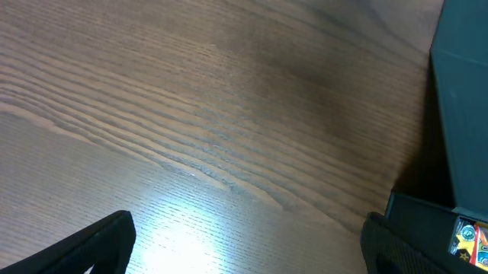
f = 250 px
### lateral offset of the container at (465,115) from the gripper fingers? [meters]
right by 0.212 m

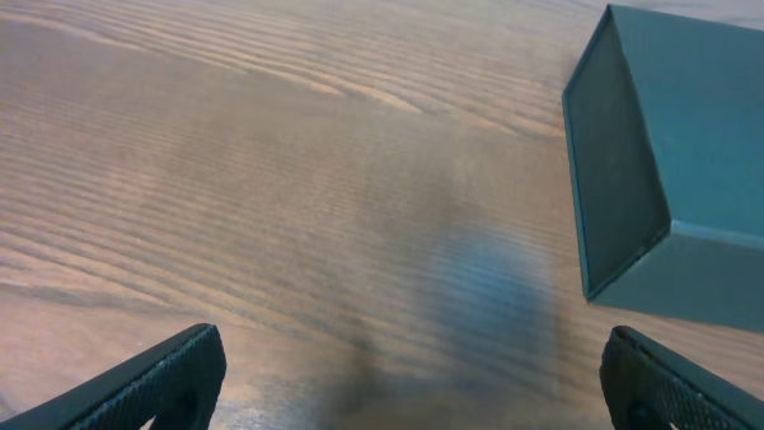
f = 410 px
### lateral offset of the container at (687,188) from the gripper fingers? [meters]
right by 0.125 m

